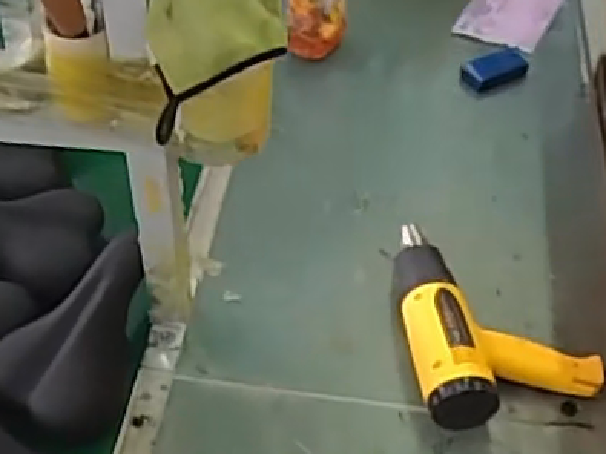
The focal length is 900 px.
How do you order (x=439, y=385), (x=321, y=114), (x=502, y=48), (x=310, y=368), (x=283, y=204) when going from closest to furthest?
(x=439, y=385) → (x=310, y=368) → (x=283, y=204) → (x=321, y=114) → (x=502, y=48)

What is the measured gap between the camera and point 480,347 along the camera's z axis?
3.098 feet

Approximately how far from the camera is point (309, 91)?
1325 mm

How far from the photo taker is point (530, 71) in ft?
4.505

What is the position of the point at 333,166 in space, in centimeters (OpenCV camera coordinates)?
(4.0, -8.1, 122.5)

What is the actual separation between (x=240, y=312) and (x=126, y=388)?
167 mm

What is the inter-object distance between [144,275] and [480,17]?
77.4 cm

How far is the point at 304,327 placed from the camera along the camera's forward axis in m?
1.056

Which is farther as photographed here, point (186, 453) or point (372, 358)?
point (372, 358)

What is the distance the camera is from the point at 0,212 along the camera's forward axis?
1.033m

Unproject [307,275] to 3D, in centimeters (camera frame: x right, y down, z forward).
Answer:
(0.5, 5.9, 111.0)

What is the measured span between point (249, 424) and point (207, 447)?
52 mm

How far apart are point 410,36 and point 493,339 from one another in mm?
650

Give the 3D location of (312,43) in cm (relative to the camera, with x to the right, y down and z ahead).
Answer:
(1.2, -28.0, 140.0)

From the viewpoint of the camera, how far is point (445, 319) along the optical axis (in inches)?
37.92

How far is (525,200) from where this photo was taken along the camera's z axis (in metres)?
1.214

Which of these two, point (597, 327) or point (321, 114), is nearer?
point (597, 327)

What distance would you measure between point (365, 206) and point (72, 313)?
0.421 m

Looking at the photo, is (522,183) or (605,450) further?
(522,183)

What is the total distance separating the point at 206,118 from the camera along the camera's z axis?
2.787 ft

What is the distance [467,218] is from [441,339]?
27.4 cm

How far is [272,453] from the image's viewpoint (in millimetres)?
919

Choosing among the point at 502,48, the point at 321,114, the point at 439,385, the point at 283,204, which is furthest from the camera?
the point at 502,48
